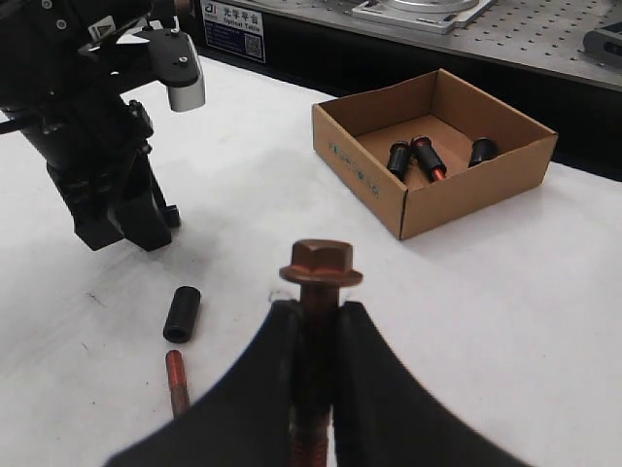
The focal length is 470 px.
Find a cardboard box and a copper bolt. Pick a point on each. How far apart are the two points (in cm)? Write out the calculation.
Cardboard box: at (437, 106), depth: about 48.7 cm
Copper bolt: at (180, 401), depth: about 26.4 cm
Offset in the image plane: about 29.1 cm
Depth offset = 48.7 - 26.4 = 22.3 cm
Straight-line distance = sqrt(offset in the image plane^2 + depth offset^2) = sqrt(29.1^2 + 22.3^2) = 36.7 cm
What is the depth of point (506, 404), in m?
0.264
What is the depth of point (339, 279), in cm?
10.6
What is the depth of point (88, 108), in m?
0.281
